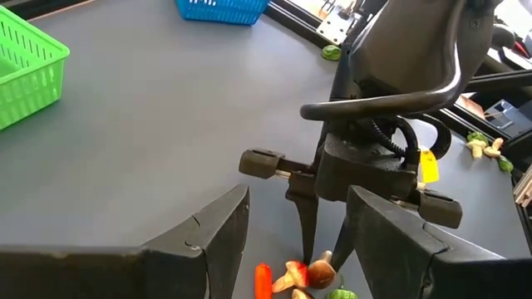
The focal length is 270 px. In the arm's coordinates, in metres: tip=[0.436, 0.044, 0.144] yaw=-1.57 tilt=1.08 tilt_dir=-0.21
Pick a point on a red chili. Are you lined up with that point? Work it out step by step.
Red chili: pixel (263, 271)
Going straight down, the gripper lands at: (214, 284)
Error right in the image ≈ 0.038 m
Error up in the image ≈ 0.012 m
Image right, in the arm's axes = (cos(yaw), sin(yaw)) = (cos(-1.57), sin(-1.57)) = (0.001, -1.000)
Image up, in the arm's axes = (-sin(yaw), cos(yaw)) = (1.000, 0.001)
Move = error right · image right + error up · image up = 0.038 · (0.001, -1.000) + 0.012 · (1.000, 0.001) = (0.012, -0.038) m
Goal = tip + move = (0.436, 0.044) + (0.012, -0.038) = (0.448, 0.006) m
Distance to move = √(0.012² + (-0.038)²) = 0.040 m
Lined up (within 0.02 m)? 0.040 ≥ 0.02, so no
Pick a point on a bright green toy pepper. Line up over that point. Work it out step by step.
Bright green toy pepper: pixel (331, 52)
Going straight down, the gripper lands at: (214, 284)
Error right in the image ≈ 0.154 m
Error up in the image ≈ 0.396 m
Image right, in the arm's axes = (cos(yaw), sin(yaw)) = (cos(-1.57), sin(-1.57)) = (0.001, -1.000)
Image up, in the arm's axes = (-sin(yaw), cos(yaw)) = (1.000, 0.001)
Move = error right · image right + error up · image up = 0.154 · (0.001, -1.000) + 0.396 · (1.000, 0.001) = (0.396, -0.154) m
Goal = tip + move = (0.436, 0.044) + (0.396, -0.154) = (0.832, -0.110) m
Distance to move = √(0.396² + (-0.154)²) = 0.425 m
Already lined up (within 0.02 m)? 0.425 ≥ 0.02, so no
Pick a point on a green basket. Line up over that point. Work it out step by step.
Green basket: pixel (34, 55)
Going straight down, the gripper lands at: (214, 284)
Error right in the image ≈ -0.192 m
Error up in the image ≈ 0.160 m
Image right, in the arm's axes = (cos(yaw), sin(yaw)) = (cos(-1.57), sin(-1.57)) = (0.001, -1.000)
Image up, in the arm's axes = (-sin(yaw), cos(yaw)) = (1.000, 0.001)
Move = error right · image right + error up · image up = -0.192 · (0.001, -1.000) + 0.160 · (1.000, 0.001) = (0.160, 0.192) m
Goal = tip + move = (0.436, 0.044) + (0.160, 0.192) = (0.596, 0.236) m
Distance to move = √(0.160² + 0.192²) = 0.250 m
Already lined up (within 0.02 m)? 0.250 ≥ 0.02, so no
